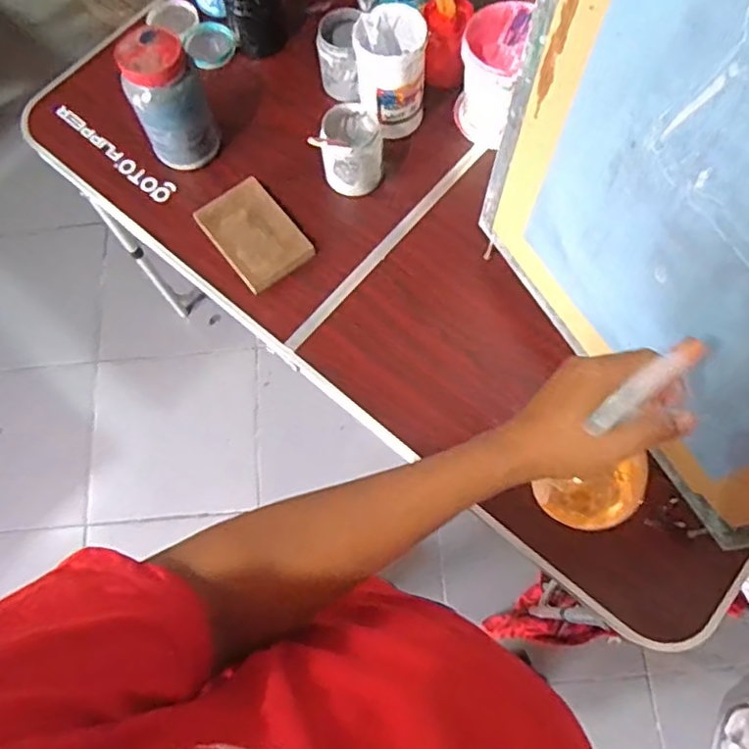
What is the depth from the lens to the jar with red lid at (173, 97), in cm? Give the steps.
Edge pixels: (134, 29), (203, 166)
Actual span across the view ≈ 21.0 cm
Apparent span = √((203 − 134)² + (166 − 29)²) = 153 px
Focal length ≈ 630 px
Depth = focal length × actual span / apparent span = 630 × 21.0 / 153 = 86.5 cm
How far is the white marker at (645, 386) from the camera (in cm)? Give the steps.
Edge pixels: (589, 432), (699, 340)
Actual span across the view ≈ 9.4 cm
Apparent span = √((699 − 589)² + (432 − 340)²) = 143 px
Depth = focal length × actual span / apparent span = 630 × 9.4 / 143 = 41.4 cm
